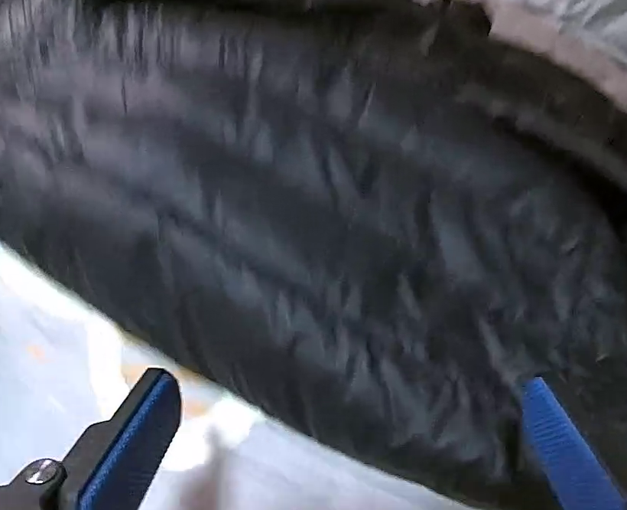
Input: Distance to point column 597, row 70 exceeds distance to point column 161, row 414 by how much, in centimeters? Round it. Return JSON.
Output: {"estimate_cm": 35}
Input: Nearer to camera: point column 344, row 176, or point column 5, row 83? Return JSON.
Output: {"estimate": "point column 344, row 176"}
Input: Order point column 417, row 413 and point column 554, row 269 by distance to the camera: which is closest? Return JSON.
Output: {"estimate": "point column 417, row 413"}
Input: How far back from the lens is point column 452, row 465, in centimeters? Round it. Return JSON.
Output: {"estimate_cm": 14}
